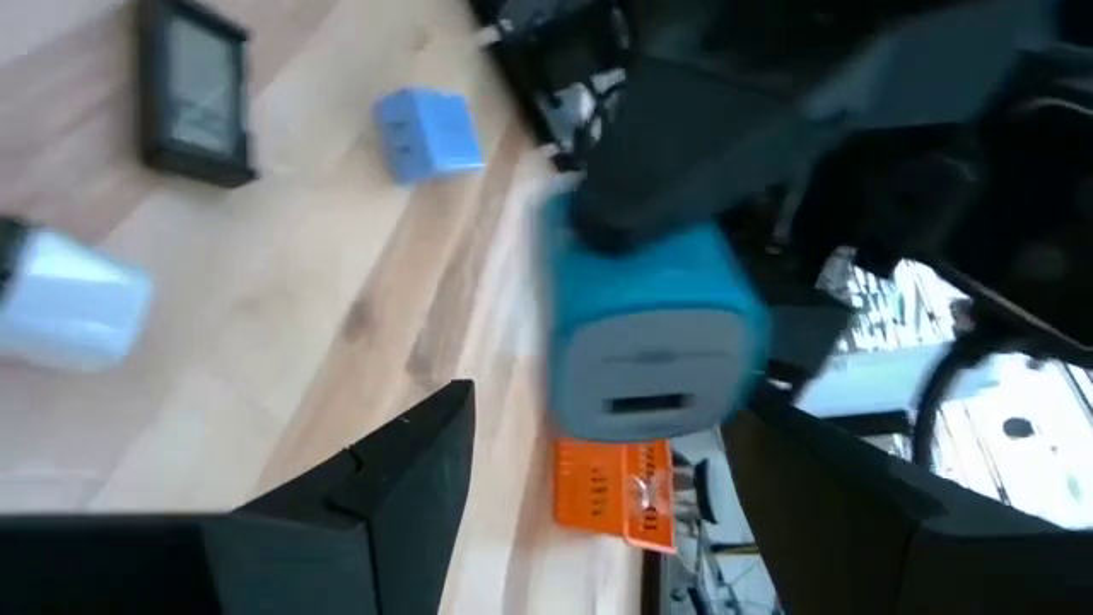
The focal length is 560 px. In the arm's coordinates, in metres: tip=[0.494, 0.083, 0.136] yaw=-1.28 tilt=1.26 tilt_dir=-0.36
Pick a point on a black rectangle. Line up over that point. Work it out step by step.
Black rectangle: at (642, 404)
Spot straight below the gripper: (158, 477)
Gap right in the image ≈ -0.024 m, after correcting for the viewing angle (in raw pixels, the point is right of the landing spot)
Gap up in the image ≈ -0.010 m, after correcting for the viewing angle (in raw pixels, the point is above the landing spot)
Image right, in the arm's axes = (cos(yaw), sin(yaw)) = (cos(-1.28), sin(-1.28)) = (0.287, -0.958)
Image up, in the arm's axes = (-sin(yaw), cos(yaw)) = (0.958, 0.287)
Move = gap right × image right + gap up × image up = -0.024 × (0.287, -0.958) + (-0.010) × (0.958, 0.287) = (-0.016, 0.020) m
Goal = tip + move = (0.494, 0.083) + (-0.016, 0.020) = (0.478, 0.103) m
Length of the move = √((-0.016)² + 0.020²) = 0.026 m
Lined up before moving (within 0.02 m)? 0.026 ≥ 0.02, so no
